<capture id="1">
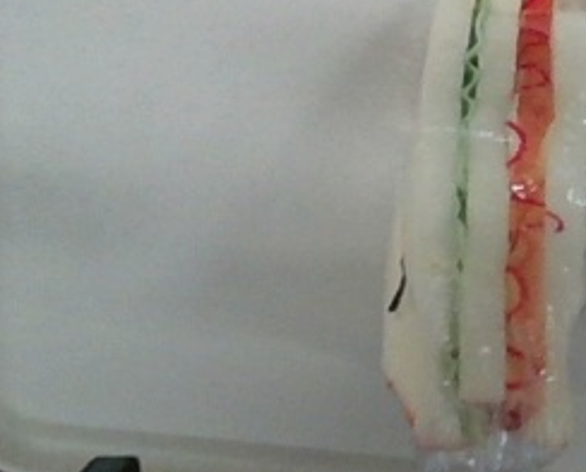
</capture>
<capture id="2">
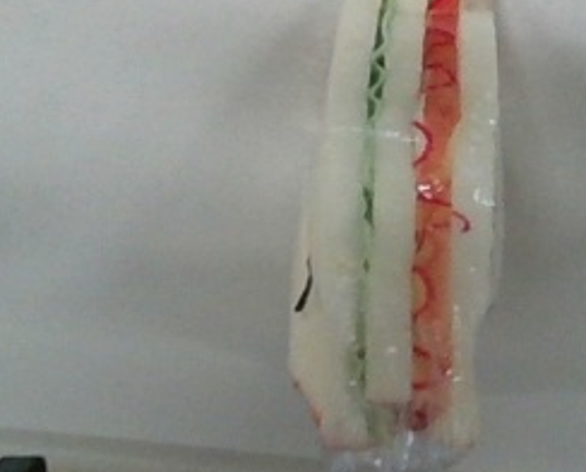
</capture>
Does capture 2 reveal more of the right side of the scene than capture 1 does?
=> yes
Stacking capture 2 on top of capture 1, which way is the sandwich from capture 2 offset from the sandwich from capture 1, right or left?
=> left
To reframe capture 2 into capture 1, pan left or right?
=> left
